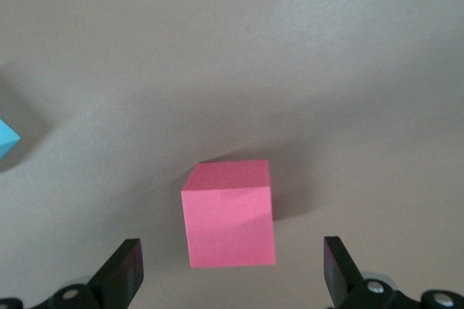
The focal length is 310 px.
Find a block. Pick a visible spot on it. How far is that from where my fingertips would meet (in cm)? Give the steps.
Where the fingertips would meet: at (233, 241), depth ≈ 16.4 cm
Block: at (226, 196), depth ≈ 20.8 cm
Forward = object depth - fingertip depth = 20.8 - 16.4 = 4.4 cm
Right of the fingertips ≈ -0.8 cm
Down from the fingertips ≈ -1.5 cm
Total distance = sqrt(forward^2 + right^2 + down^2) = sqrt(4.4^2 + (-0.8)^2 + (-1.5)^2) = 4.7 cm
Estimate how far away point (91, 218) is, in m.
0.27
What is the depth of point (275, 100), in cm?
25.3
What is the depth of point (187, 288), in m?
0.29
